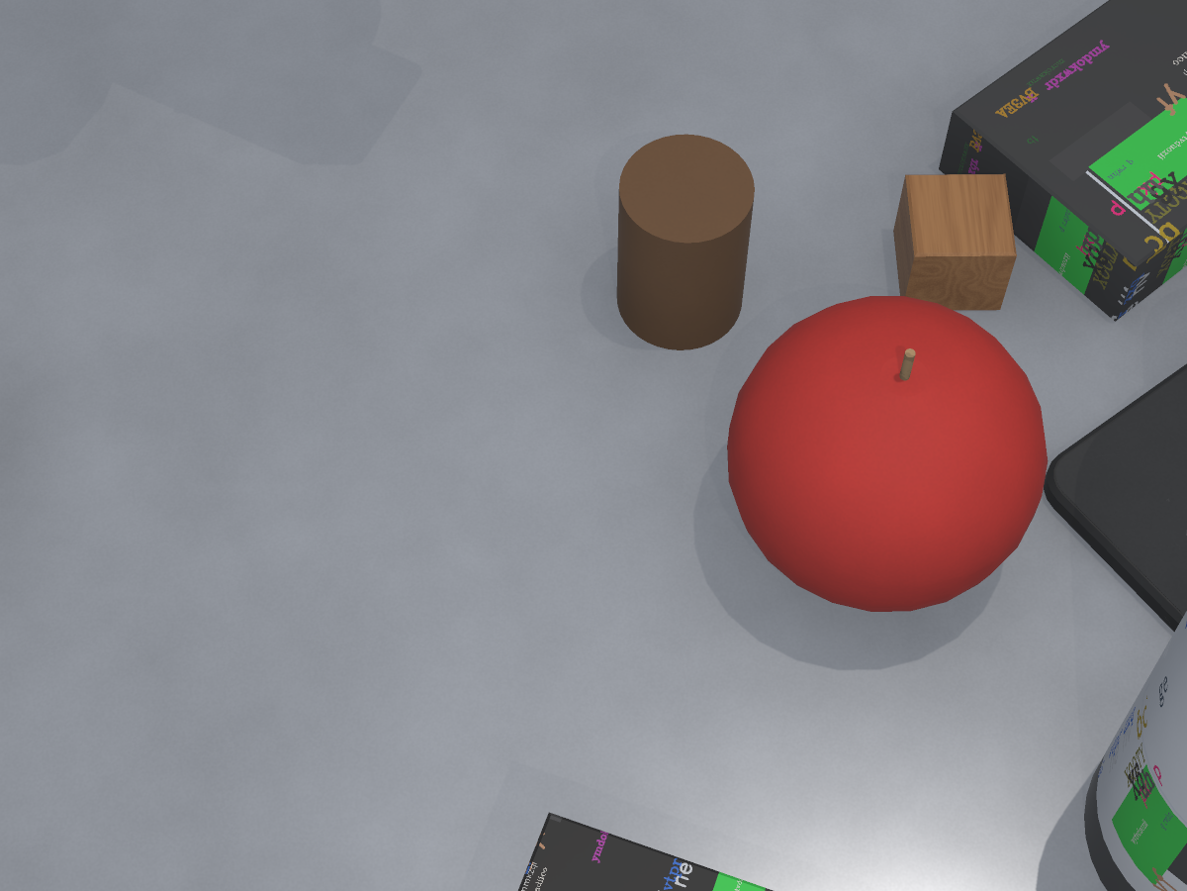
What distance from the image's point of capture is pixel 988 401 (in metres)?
0.497

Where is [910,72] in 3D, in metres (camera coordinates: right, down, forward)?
(0.098, -0.115, 0.639)

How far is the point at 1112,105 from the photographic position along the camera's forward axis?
1.956 ft

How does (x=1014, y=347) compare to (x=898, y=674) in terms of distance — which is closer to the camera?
(x=898, y=674)

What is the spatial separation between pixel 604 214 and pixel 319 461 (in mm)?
116

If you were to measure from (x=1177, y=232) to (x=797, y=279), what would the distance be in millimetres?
107

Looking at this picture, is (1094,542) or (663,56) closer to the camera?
(1094,542)

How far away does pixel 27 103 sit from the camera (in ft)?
2.075

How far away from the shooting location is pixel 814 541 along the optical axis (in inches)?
19.71

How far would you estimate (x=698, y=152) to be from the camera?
21.96 inches

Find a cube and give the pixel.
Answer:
(955, 240)

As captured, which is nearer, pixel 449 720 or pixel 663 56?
pixel 449 720

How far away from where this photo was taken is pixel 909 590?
506 millimetres

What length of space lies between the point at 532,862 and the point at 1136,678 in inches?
7.31

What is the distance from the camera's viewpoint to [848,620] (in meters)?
0.545

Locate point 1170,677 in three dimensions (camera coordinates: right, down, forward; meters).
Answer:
(0.123, 0.049, 0.440)

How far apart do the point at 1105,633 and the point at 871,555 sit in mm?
85

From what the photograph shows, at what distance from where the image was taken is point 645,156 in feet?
1.828
